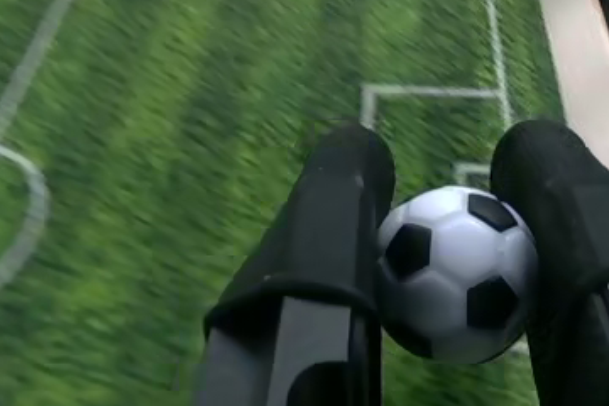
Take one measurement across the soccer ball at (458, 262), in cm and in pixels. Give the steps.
Real span ≈ 2.1 cm
Edges: (458, 186), (458, 362)
Span in pixels = 362 − 186 = 176 px
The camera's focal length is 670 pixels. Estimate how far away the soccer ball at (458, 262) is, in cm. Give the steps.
Depth = focal length × real span / span in pixels = 670 × 2.1 / 176 = 8.0 cm
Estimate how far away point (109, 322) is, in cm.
11.5
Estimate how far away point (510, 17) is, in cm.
16.8
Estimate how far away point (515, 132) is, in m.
0.093
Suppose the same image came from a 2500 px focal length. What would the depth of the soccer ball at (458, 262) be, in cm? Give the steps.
Depth = focal length × real span / span in pixels = 2500 × 2.1 / 176 = 29.8 cm
